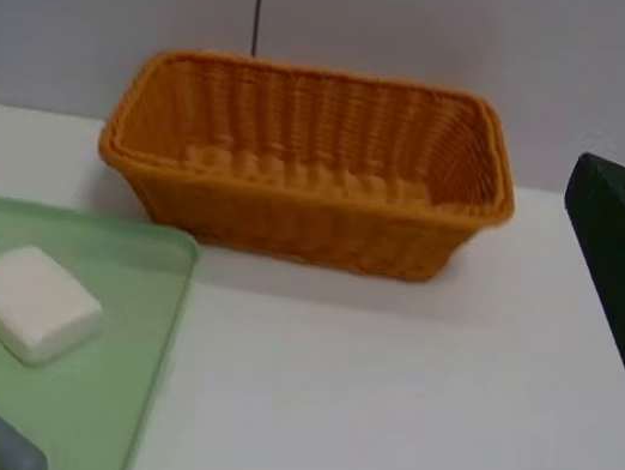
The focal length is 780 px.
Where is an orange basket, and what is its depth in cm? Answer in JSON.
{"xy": [325, 168], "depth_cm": 68.7}
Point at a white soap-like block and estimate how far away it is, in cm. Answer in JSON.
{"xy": [32, 302], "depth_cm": 50.6}
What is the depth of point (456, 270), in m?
0.61
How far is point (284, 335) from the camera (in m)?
0.54
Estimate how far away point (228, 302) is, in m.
0.56
